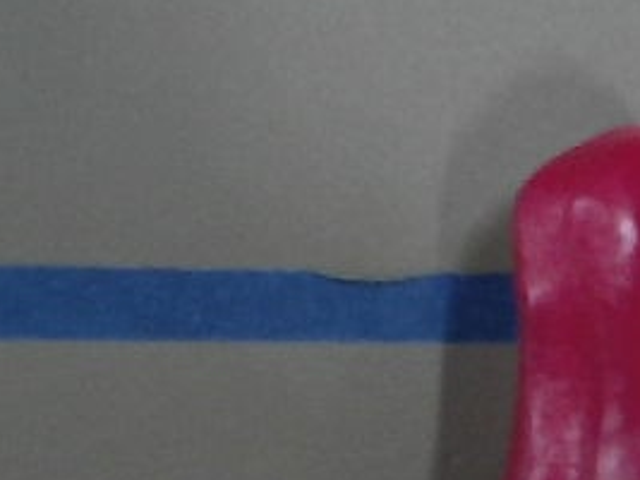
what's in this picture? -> A grey surface with a blue tape line across it and a shiny pinkish-red object partly in view on the right.
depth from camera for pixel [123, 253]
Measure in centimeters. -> That's 16.0 centimetres.
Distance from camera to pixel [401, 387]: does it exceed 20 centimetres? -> no
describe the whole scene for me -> A plain grey surface fills most of the view, with a strip of blue tape running across it from the left edge. At the right edge is a glossy pinkish-red object with a rounded top, partly cut off by the frame and covering the end of the visible tape. It casts a soft shadow to its left, and the image is a bit blurry.
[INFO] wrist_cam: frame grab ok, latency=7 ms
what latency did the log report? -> 7 ms
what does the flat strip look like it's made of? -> Adhesive tape, probably masking tape
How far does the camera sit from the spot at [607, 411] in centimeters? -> The depth is 13.7 centimetres.
